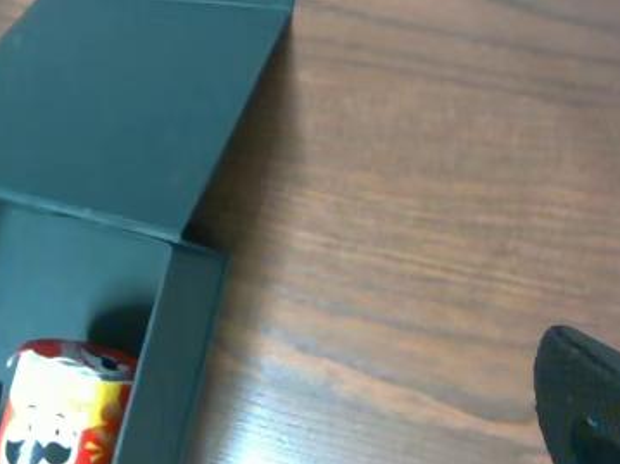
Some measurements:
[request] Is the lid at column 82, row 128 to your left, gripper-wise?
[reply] Yep.
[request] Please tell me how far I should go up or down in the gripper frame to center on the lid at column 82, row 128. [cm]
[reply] Down by 4.4 centimeters.
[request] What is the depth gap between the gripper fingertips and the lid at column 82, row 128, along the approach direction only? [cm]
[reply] 23.6 centimeters.
